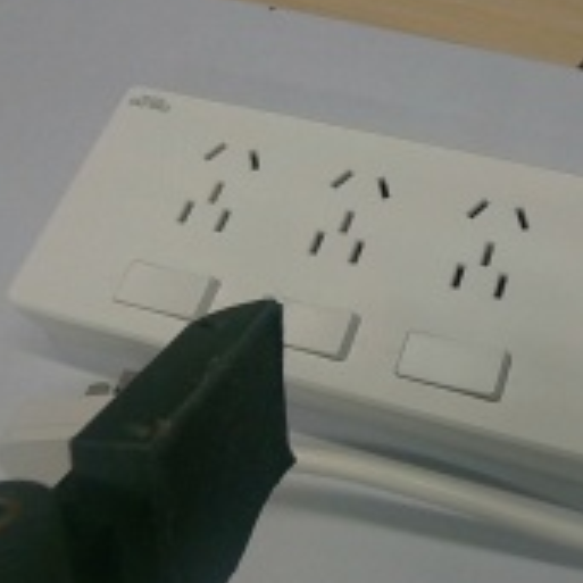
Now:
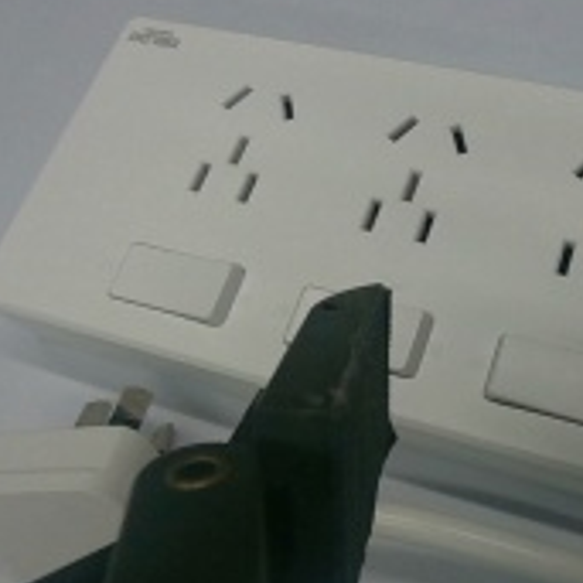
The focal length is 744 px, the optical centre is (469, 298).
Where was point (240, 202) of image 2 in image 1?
[216, 232]
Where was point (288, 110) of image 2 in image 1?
[254, 163]
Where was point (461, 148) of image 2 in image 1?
[385, 194]
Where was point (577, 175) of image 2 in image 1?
[469, 216]
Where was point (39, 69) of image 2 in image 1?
[47, 122]
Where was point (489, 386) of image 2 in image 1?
[398, 367]
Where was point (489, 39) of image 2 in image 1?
[413, 109]
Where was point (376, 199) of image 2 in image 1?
[320, 231]
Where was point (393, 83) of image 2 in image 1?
[336, 144]
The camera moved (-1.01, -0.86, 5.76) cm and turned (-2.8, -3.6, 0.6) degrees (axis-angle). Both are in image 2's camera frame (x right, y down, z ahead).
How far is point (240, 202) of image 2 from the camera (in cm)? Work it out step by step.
Match in image 1: (216, 232)
Lens distortion: small
With the camera's turn undone = (216, 232) rotated by (2.8, 3.6, -0.6) degrees = (265, 199)
Parallax in x = 265 - 240 = 25 px
Pixels from centre = 265 - 469 = -204 px
Depth = (focal length * move right - pixels from centre * move ahead) / parallax = (744 * (-1.01) - (-204) * 5.76) / 25 = (-751.44 - (-1175.04)) / 25 = 423.6 / 25 = 16.9 cm
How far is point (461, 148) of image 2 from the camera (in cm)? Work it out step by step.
Match in image 1: (385, 194)
Lens distortion: small
With the camera's turn undone = (385, 194) rotated by (2.8, 3.6, -0.6) degrees = (430, 158)
Parallax in x = 430 - 461 = -31 px
Pixels from centre = 430 - 469 = -39 px
Depth = (focal length * move right - pixels from centre * move ahead) / parallax = (744 * (-1.01) - (-39) * 5.76) / (-31) = (-751.44 - (-224.64)) / (-31) = -526.8 / (-31) = 17.0 cm
